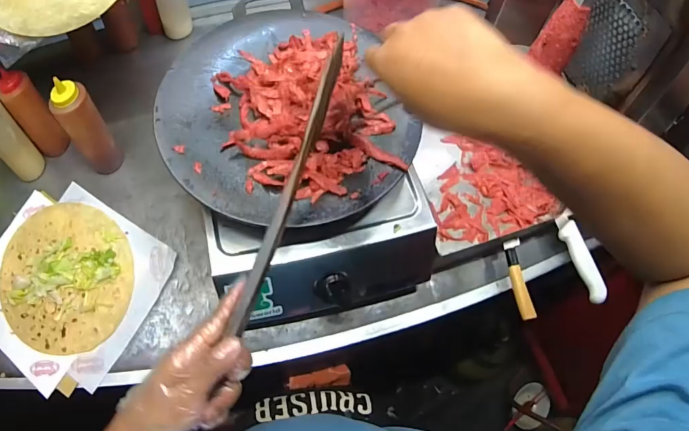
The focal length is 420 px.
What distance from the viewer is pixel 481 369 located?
4.614ft

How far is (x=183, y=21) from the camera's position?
0.712 metres

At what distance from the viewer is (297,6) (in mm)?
575

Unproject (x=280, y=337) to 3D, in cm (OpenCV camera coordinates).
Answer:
(-8.2, 16.7, 54.8)

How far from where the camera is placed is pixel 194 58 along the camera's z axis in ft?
1.701

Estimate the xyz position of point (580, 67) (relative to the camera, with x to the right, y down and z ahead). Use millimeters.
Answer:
(411, -227, 596)

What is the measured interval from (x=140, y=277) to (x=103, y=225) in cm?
10.5

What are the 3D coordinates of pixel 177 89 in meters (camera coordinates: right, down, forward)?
(-0.214, -0.162, 0.493)

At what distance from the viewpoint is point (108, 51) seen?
2.287 feet

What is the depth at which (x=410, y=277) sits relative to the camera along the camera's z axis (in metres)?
0.547

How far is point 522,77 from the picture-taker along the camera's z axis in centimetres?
23.1

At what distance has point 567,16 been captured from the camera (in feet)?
1.512

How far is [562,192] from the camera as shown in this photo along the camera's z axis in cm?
25.3
